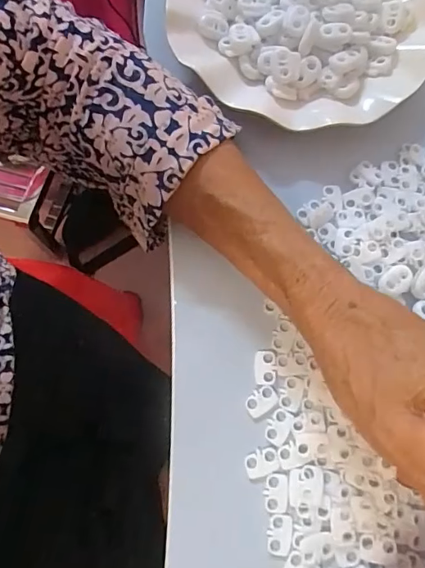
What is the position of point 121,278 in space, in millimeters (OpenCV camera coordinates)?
(-194, -15, 1015)

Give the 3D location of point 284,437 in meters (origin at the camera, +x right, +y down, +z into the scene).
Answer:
(0.039, 0.082, 0.262)

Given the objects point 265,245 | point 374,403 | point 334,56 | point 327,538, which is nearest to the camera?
point 374,403

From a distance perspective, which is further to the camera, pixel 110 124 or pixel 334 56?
pixel 334 56

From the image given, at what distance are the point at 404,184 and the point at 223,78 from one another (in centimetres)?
13.6

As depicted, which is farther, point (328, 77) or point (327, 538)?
point (328, 77)

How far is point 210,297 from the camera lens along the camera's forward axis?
0.914 feet

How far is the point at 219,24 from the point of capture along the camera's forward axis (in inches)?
11.58

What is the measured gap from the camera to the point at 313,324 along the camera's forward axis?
0.707 feet

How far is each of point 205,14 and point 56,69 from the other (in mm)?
112

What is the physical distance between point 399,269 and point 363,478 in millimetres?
116

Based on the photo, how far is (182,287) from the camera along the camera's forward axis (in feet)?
0.916

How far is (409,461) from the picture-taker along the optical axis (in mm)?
189

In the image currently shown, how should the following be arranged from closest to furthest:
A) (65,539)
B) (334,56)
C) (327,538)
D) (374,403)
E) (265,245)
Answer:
(374,403) → (265,245) → (327,538) → (334,56) → (65,539)

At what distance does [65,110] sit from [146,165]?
60mm

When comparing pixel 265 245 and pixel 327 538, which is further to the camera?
pixel 327 538

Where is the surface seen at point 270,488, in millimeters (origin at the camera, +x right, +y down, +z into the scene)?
(31, 106, 258)

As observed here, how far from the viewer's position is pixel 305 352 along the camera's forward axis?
0.890ft

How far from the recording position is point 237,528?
9.97 inches

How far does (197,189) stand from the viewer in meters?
0.241

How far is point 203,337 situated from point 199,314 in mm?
13

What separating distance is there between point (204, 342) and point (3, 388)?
0.613 ft

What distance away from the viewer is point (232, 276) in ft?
0.918
